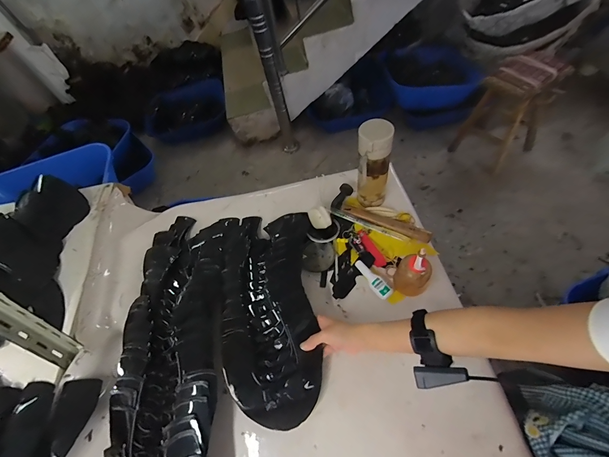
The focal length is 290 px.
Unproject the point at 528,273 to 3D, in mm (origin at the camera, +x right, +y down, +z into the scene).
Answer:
(939, 189, 1198)

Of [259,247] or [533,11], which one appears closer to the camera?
[259,247]

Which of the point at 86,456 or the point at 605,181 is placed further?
the point at 605,181

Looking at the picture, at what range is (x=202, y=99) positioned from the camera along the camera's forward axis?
196.4 cm

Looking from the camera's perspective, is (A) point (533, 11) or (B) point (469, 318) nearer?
(B) point (469, 318)

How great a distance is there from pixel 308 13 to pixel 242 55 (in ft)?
1.960

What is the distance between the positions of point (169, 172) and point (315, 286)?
149.1 centimetres

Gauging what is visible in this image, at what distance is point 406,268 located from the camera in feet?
1.711

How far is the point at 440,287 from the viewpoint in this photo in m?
0.582

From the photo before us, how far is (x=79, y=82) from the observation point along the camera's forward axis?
2039 mm

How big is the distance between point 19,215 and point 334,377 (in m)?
0.810

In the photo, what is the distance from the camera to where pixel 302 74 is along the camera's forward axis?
5.159ft

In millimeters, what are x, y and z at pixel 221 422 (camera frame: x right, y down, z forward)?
(-147, 343, 503)

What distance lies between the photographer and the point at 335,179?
2.464 ft

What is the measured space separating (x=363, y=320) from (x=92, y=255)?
2.011 ft

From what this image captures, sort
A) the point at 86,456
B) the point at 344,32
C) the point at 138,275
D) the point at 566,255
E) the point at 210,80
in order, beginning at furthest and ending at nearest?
the point at 210,80
the point at 344,32
the point at 566,255
the point at 138,275
the point at 86,456

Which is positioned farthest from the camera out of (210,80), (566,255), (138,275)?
(210,80)

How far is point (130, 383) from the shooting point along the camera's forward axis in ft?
1.617

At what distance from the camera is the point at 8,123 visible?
6.266 ft

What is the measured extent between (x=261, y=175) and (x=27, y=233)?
1158 mm

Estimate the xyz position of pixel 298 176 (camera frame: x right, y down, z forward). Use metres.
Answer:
(-0.033, -0.304, 1.664)

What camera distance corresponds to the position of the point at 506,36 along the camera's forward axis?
4.452 ft

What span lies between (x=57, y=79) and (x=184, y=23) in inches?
38.85
